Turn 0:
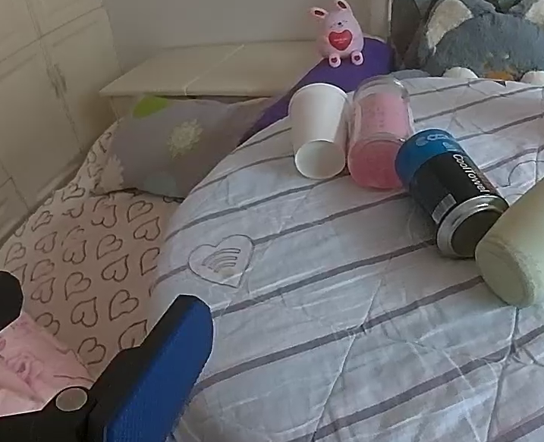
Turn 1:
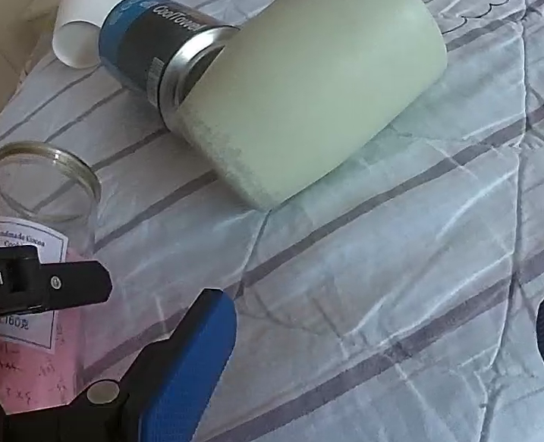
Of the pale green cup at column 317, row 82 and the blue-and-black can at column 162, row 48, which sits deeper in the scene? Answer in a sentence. Of the pale green cup at column 317, row 82 and the blue-and-black can at column 162, row 48, the one farther from the camera is the blue-and-black can.
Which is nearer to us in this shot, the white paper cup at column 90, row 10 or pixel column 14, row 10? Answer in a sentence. When the white paper cup at column 90, row 10 and pixel column 14, row 10 are compared by distance to the camera, the closer is the white paper cup at column 90, row 10.
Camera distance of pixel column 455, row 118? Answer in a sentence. Relative to the camera, pixel column 455, row 118 sits at a depth of 197 mm.
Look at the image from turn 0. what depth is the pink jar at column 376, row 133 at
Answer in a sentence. As far as I can tell, the pink jar at column 376, row 133 is 420 mm from the camera.
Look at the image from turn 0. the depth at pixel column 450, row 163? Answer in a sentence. As far as I can tell, pixel column 450, row 163 is 358 mm from the camera.
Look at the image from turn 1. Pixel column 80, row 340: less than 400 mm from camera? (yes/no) yes
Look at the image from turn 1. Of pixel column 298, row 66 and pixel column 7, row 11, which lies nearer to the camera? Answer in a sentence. Of pixel column 298, row 66 and pixel column 7, row 11, the one in front from the camera's view is pixel column 298, row 66.
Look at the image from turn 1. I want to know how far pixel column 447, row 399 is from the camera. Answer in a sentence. The distance from the camera to pixel column 447, row 399 is 139 mm.
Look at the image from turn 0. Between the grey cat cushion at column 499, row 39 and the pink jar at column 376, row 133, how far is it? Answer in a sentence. The real-world distance between the pink jar at column 376, row 133 and the grey cat cushion at column 499, row 39 is approximately 719 mm.
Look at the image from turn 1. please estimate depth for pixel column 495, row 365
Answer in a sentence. Along the camera's viewing axis, pixel column 495, row 365 is 139 mm out.
